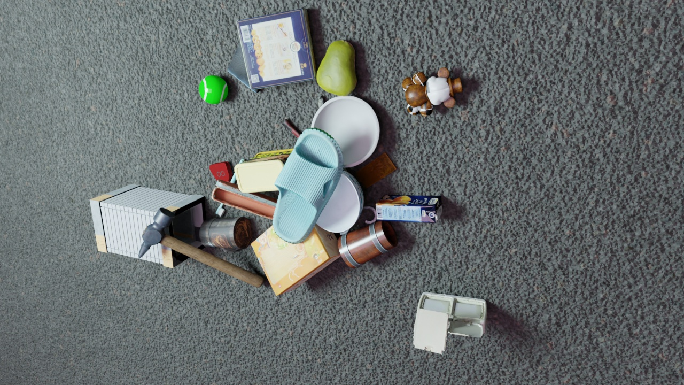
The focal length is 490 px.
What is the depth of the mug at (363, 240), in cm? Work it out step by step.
Edge pixels: (340, 255), (393, 228)
Actual size parallel to the image plane ≈ 13.1 cm
Size in pixels = √((393 − 340)² + (255 − 228)²) = 59 px
Depth = focal length × actual size / size in pixels = 490 × 13.1 / 59 = 108.8 cm
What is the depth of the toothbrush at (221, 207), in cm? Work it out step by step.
Edge pixels: (244, 159), (218, 216)
Actual size parallel to the image plane ≈ 15.6 cm
Size in pixels = √((244 − 218)² + (216 − 159)²) = 63 px
Depth = focal length × actual size / size in pixels = 490 × 15.6 / 63 = 121.3 cm
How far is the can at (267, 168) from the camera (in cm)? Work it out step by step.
Edge pixels: (239, 190), (292, 149)
Actual size parallel to the image plane ≈ 15.2 cm
Size in pixels = √((292 − 239)² + (190 − 149)²) = 67 px
Depth = focal length × actual size / size in pixels = 490 × 15.2 / 67 = 111.2 cm
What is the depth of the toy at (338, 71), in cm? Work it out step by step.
Edge pixels: (337, 40), (337, 95)
Actual size parallel to the image plane ≈ 11.3 cm
Size in pixels = 95 − 40 = 55 px
Depth = focal length × actual size / size in pixels = 490 × 11.3 / 55 = 100.7 cm
